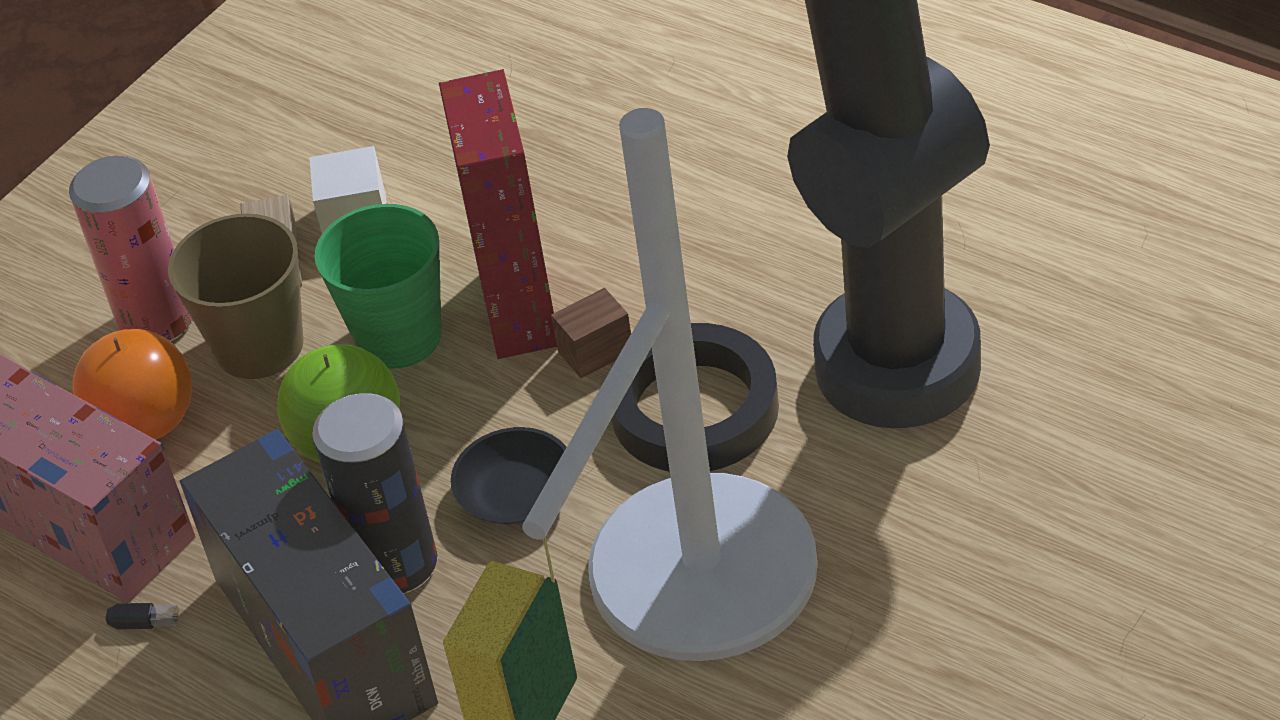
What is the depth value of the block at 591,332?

~1.66 m.

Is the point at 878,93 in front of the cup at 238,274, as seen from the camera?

Yes.

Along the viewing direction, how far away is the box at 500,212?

~1.60 m.

